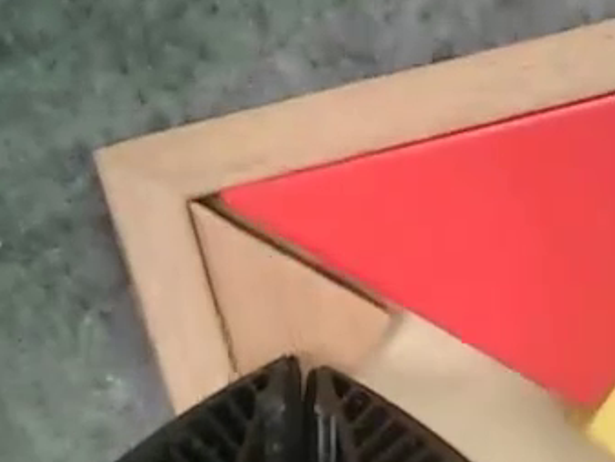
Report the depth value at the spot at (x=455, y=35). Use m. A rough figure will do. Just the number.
0.14
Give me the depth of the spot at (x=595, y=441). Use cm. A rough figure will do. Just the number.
15
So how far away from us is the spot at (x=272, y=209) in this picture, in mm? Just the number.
131
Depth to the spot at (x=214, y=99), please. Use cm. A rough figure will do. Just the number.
14
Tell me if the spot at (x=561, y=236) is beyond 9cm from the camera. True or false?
true
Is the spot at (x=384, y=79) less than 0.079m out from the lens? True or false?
false
